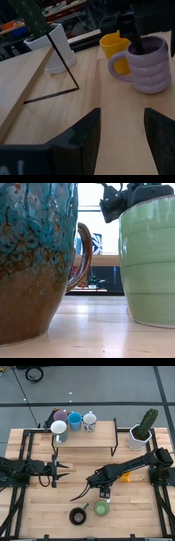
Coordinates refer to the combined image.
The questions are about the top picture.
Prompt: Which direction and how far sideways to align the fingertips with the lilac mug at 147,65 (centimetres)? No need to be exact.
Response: right by 6 centimetres

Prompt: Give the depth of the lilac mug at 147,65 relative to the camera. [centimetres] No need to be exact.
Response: 30 centimetres

